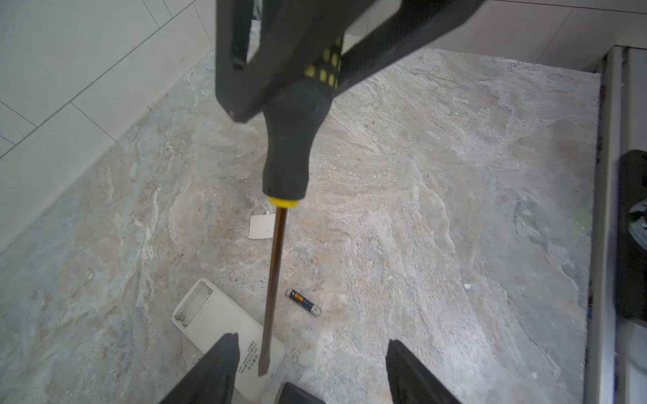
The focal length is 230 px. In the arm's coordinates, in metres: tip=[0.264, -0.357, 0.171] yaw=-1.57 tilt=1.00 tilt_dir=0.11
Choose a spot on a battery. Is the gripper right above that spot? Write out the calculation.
Battery: at (313, 309)
Spot straight below the gripper: (334, 350)
Offset right in the image ≈ -0.021 m
Offset up in the image ≈ 0.037 m
Image right, in the arm's axes = (cos(yaw), sin(yaw)) = (cos(-1.57), sin(-1.57)) = (0.001, -1.000)
Image up, in the arm's axes = (-sin(yaw), cos(yaw)) = (1.000, 0.001)
Move = offset right × image right + offset up × image up = -0.021 × (0.001, -1.000) + 0.037 × (1.000, 0.001) = (0.037, 0.021) m
Goal = tip + move = (0.264, -0.357) + (0.037, 0.021) = (0.301, -0.336) m
Length of the move = √(0.037² + 0.021²) = 0.043 m
Lined up (within 0.02 m)? 0.043 ≥ 0.02, so no
